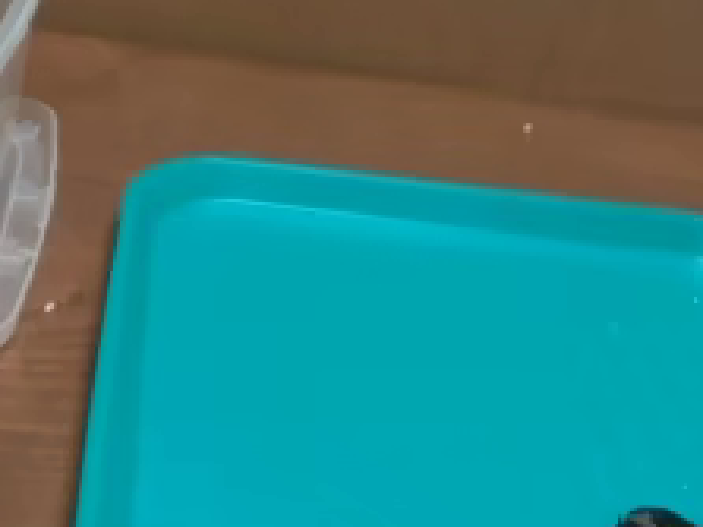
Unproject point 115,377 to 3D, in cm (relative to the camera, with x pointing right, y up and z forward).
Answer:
(-8.0, -3.9, 34.2)

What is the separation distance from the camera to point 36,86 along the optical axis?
0.527 metres

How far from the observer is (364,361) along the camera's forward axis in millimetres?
394

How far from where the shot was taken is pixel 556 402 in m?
0.399

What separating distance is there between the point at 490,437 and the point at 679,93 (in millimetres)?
351

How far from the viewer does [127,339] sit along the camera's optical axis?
0.365 meters

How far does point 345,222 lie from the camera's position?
470 millimetres

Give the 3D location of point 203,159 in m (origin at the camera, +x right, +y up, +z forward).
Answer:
(-0.068, 0.047, 0.460)

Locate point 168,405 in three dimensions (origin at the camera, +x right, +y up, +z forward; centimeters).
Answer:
(-6.3, -4.8, 34.9)

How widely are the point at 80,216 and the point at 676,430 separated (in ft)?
0.800

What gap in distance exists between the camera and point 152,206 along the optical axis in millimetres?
437

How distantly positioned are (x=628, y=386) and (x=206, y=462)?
17.2 centimetres

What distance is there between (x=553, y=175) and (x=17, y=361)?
313 millimetres

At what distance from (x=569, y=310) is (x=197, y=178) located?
16.5 cm

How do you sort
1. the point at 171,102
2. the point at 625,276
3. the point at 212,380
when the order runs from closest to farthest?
the point at 212,380, the point at 625,276, the point at 171,102

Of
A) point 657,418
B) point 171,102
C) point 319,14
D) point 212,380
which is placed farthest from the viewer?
point 319,14

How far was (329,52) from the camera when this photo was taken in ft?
2.025

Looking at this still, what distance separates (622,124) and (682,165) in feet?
0.162

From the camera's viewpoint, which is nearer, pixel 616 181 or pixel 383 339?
pixel 383 339

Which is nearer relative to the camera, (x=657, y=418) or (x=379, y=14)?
(x=657, y=418)

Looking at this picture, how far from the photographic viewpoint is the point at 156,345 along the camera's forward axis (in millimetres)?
372

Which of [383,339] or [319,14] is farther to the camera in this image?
[319,14]

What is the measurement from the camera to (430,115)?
59.1cm
